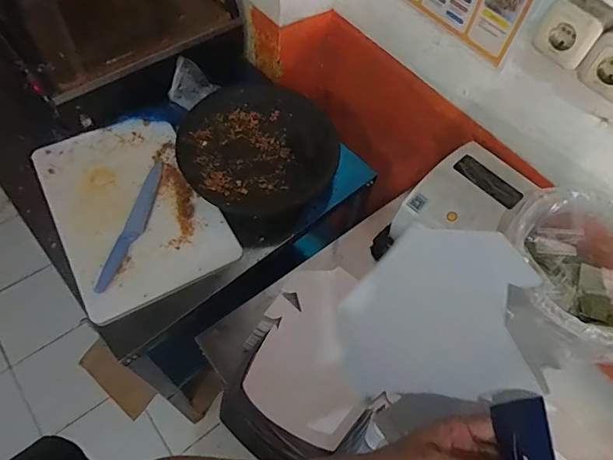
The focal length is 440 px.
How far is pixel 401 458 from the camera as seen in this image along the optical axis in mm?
367

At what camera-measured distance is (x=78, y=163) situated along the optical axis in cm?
93.7

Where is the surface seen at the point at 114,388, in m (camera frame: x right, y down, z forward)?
(-0.533, 0.440, 1.222)

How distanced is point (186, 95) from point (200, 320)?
20.50 inches

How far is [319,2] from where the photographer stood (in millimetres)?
1001

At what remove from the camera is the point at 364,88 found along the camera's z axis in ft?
3.771

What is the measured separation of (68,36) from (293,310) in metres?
0.689

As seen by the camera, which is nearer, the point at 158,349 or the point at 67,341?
the point at 158,349

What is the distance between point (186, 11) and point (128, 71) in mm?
199

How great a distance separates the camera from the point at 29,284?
158.8 cm

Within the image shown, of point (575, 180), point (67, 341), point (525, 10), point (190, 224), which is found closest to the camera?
point (525, 10)

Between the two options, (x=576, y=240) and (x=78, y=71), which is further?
(x=78, y=71)

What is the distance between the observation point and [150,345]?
0.792 meters

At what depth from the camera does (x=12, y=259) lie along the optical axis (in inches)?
63.40

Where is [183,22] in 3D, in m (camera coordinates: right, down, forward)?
(-0.289, -0.488, 1.031)

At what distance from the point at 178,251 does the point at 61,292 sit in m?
0.951

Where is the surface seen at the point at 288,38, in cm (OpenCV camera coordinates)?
(-4.1, -45.4, 104.1)

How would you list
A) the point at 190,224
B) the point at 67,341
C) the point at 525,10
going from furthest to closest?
1. the point at 67,341
2. the point at 190,224
3. the point at 525,10

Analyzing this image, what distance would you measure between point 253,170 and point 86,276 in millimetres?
381

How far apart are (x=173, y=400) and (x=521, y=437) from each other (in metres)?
0.964

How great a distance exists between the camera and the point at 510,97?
797mm

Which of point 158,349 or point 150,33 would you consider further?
point 150,33

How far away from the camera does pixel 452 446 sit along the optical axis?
1.247 ft
